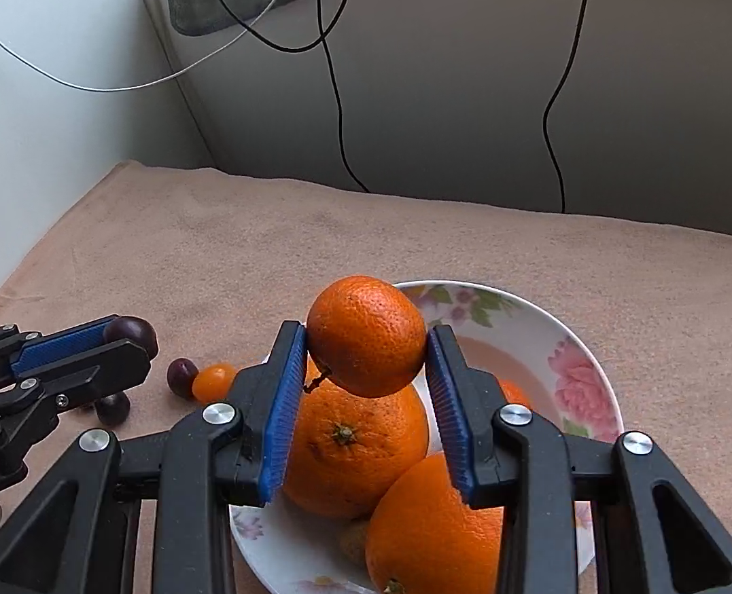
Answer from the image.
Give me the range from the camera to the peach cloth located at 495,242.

The peach cloth located at 495,242 sits 0.265m from the camera.

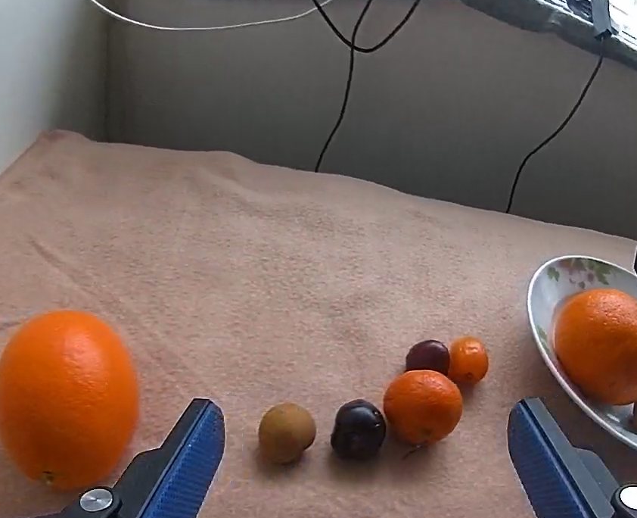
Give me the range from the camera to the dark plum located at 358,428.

The dark plum located at 358,428 sits 0.193m from the camera.

